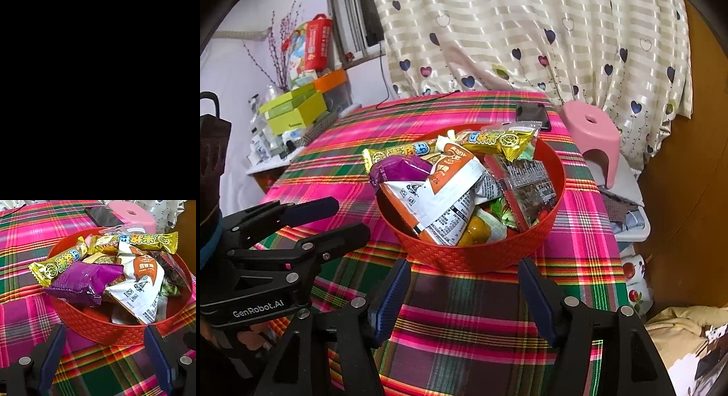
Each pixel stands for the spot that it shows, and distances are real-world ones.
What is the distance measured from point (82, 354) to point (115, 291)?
3.53 inches

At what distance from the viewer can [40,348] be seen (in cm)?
9.0

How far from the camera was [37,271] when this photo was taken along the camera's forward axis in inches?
6.62

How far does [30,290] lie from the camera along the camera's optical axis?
0.251m

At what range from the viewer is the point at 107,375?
175 millimetres

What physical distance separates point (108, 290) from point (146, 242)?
0.338 ft

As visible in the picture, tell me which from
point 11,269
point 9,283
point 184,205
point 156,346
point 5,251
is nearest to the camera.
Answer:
point 156,346

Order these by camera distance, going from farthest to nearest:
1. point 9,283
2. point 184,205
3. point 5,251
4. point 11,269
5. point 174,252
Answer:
point 184,205, point 5,251, point 11,269, point 9,283, point 174,252

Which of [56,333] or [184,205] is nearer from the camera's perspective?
[56,333]

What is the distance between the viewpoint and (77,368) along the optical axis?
0.585ft

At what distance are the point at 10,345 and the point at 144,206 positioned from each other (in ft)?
3.076

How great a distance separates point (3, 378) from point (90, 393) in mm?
119

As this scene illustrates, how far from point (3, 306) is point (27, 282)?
0.198ft

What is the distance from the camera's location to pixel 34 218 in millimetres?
442

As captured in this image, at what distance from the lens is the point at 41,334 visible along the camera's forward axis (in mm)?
203

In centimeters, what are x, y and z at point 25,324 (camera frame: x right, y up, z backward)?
(-10.0, -3.7, -21.0)

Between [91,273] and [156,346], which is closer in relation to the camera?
[156,346]

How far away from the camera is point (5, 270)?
277 mm

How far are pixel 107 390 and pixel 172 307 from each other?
0.473ft

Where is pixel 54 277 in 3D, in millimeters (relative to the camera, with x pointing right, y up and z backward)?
(-48, 22, -177)

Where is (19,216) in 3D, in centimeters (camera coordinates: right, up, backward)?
(-26.7, 26.8, -45.9)

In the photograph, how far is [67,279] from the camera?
159mm

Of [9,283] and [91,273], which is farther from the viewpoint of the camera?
[9,283]
